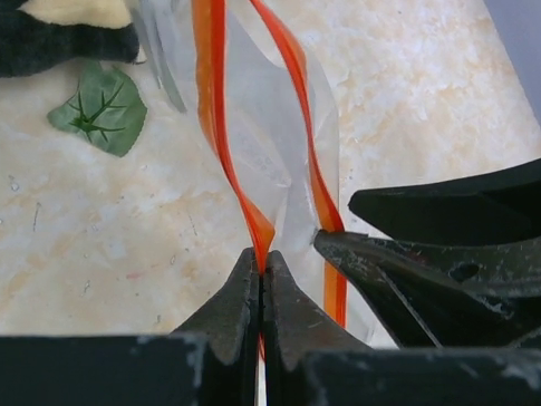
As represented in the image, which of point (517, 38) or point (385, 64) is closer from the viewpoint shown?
point (385, 64)

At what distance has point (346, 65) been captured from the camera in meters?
0.44

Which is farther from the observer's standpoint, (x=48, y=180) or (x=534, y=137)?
(x=534, y=137)

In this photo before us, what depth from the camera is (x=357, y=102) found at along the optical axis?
434mm

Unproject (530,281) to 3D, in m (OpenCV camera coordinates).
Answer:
(0.067, 0.020, 0.113)

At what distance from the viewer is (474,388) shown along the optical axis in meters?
0.03

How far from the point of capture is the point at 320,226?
0.670 ft

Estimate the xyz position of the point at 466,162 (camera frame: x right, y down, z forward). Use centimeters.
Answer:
(22.2, -4.6, 49.6)

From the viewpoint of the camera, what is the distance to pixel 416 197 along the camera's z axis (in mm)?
189

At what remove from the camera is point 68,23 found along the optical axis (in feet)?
0.81

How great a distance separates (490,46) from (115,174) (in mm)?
504

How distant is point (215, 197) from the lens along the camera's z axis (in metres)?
0.34

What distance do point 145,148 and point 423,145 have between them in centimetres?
29.5

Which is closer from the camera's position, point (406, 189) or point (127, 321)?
point (406, 189)

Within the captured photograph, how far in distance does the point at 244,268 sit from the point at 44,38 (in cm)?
20.2

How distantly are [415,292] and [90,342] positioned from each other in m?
0.15

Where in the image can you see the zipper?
(202,84)

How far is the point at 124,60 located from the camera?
28.2 cm
